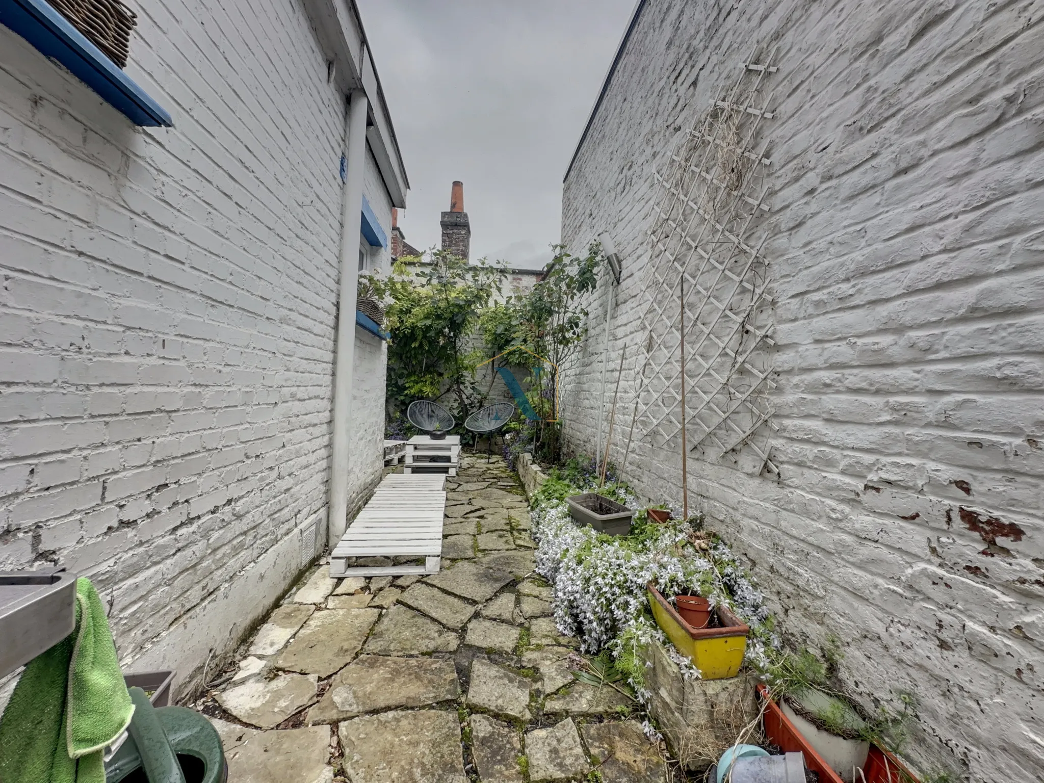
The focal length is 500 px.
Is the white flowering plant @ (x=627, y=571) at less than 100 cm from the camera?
No.
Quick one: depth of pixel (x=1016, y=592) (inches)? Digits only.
54
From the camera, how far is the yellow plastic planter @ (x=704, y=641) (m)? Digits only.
1.82
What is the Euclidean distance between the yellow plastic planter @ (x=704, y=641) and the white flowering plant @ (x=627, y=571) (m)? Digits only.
0.55
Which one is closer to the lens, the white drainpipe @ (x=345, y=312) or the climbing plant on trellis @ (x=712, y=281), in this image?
climbing plant on trellis
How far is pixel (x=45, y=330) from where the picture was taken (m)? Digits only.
1.40
